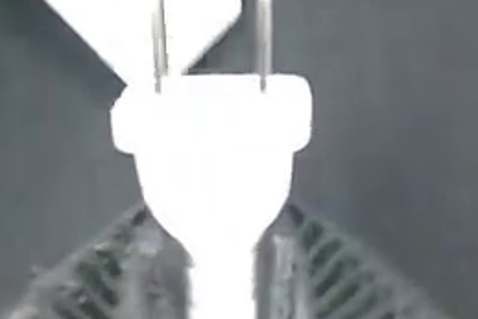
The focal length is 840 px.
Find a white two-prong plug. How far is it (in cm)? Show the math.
Position in the image: (215, 141)
Endpoints: (142, 191), (310, 126)
Apparent size = sqrt((310 - 142)^2 + (191 - 126)^2) = 180 px
True size ≈ 2.5 cm
Depth = focal length * true size / apparent size = 840 * 2.5 / 180 = 11.7 cm
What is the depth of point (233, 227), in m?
0.117
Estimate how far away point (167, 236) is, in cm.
11.8
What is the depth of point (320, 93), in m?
0.200
